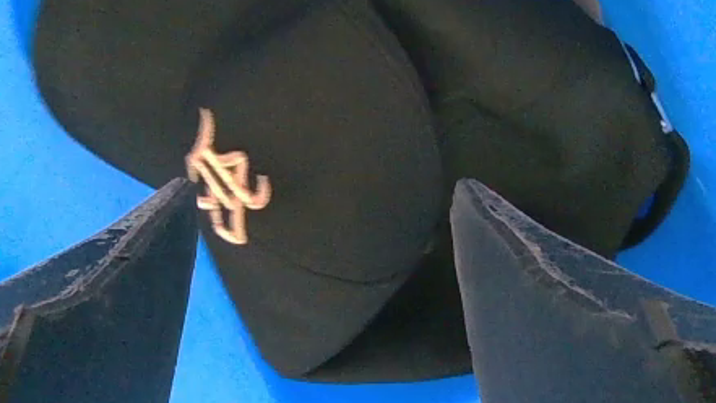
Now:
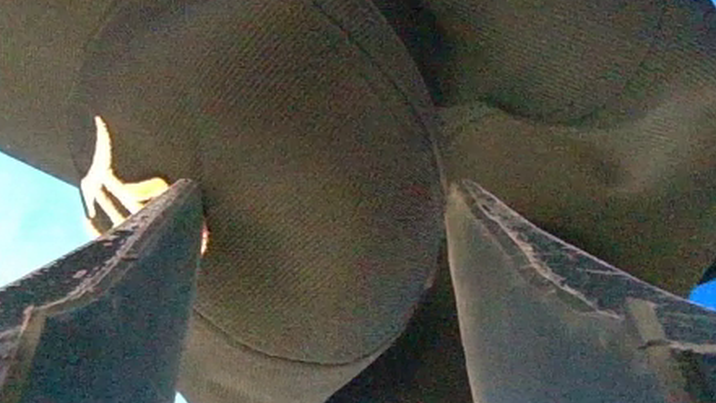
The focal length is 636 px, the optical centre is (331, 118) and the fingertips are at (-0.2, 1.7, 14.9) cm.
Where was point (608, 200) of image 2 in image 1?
[558, 177]
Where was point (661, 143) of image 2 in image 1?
[589, 136]
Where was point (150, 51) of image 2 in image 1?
[239, 65]
